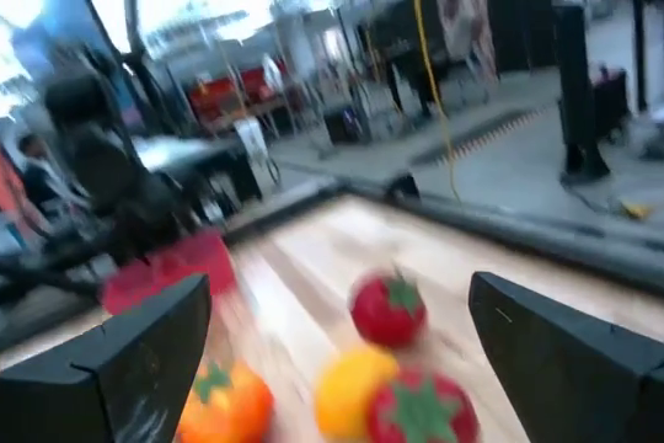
Input: Will the fingertips go beyond the tomato near column 226, row 416 if the gripper is pushed forward 7 inches?
A) Yes
B) No
Output: A)
Input: To reach the tomato near column 226, row 416, does the red fruit near column 419, row 412 need to go left or right, judging by the image?
A) left
B) right
Output: A)
